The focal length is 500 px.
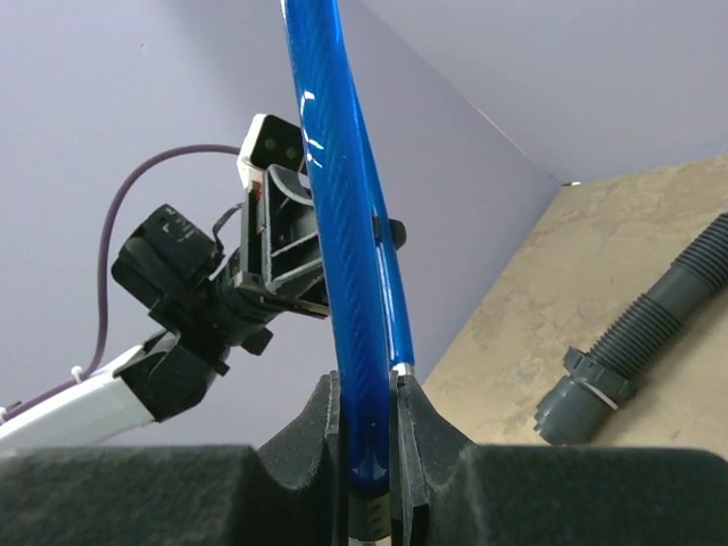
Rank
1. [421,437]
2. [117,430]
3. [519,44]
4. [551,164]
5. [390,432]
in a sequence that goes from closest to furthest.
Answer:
[421,437] → [390,432] → [117,430] → [519,44] → [551,164]

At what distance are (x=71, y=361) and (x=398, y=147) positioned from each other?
64.5 cm

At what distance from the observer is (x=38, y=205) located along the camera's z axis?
30.78 inches

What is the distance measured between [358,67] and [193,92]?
276mm

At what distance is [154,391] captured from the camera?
15.79 inches

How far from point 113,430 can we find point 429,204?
0.616 meters

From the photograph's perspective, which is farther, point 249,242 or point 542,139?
point 542,139

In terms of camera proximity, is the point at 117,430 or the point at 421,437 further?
the point at 117,430

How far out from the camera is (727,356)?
395 millimetres

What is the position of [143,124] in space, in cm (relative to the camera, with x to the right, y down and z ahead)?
(-35.2, -23.8, 80.0)

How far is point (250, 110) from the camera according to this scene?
824mm

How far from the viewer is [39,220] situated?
0.783 metres

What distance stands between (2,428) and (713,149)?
31.97 inches

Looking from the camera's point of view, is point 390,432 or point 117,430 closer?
point 390,432

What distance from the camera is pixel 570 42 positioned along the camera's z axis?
59.6 cm

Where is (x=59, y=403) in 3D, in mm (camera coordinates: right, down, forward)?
(-261, 112, 426)

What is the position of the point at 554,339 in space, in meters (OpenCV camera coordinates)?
(0.241, 0.084, 0.614)

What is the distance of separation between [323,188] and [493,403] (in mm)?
595

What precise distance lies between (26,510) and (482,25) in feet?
2.504

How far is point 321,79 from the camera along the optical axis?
0.324 feet

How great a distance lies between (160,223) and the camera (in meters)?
0.371

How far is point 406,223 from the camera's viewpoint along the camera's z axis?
0.871 meters

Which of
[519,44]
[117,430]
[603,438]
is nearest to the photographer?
[117,430]
